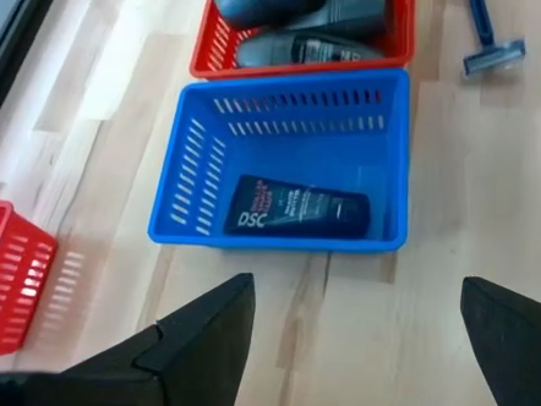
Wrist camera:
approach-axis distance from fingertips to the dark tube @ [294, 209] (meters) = 0.145
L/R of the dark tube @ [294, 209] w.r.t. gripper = left
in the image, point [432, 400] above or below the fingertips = below
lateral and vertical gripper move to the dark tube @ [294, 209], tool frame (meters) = left: 0.029, down: 0.023
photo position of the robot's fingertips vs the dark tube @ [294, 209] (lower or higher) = lower
